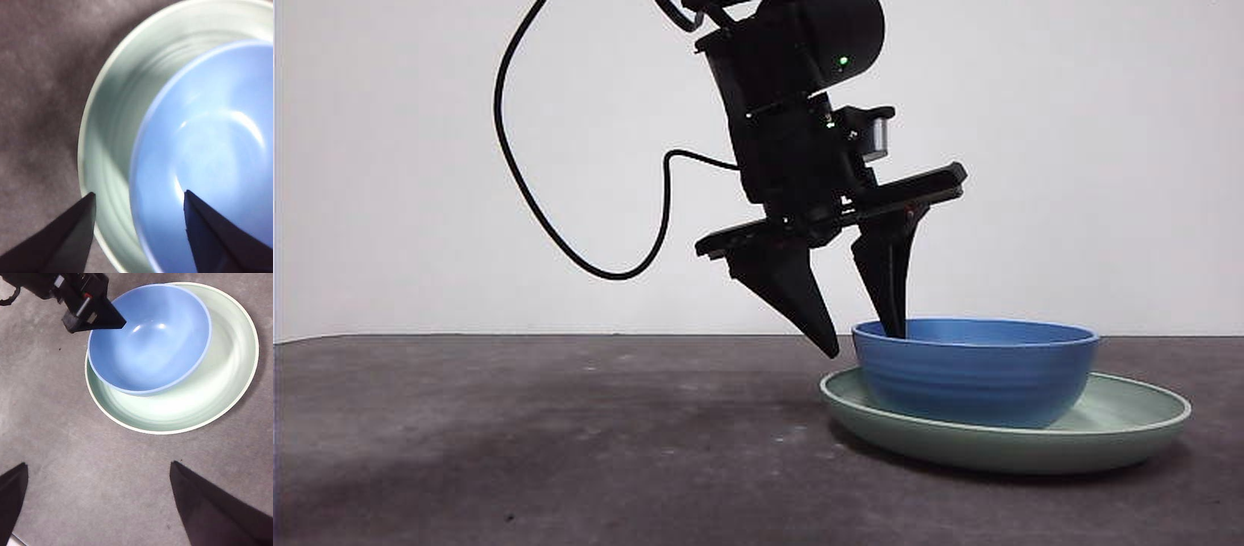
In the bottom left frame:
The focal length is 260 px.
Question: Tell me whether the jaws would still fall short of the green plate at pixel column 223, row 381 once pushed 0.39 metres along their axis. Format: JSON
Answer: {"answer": false}

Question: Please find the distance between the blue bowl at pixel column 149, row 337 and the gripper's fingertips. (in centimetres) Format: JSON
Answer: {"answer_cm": 26.5}

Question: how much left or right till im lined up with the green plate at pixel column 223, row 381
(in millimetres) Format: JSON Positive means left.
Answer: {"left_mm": -142}

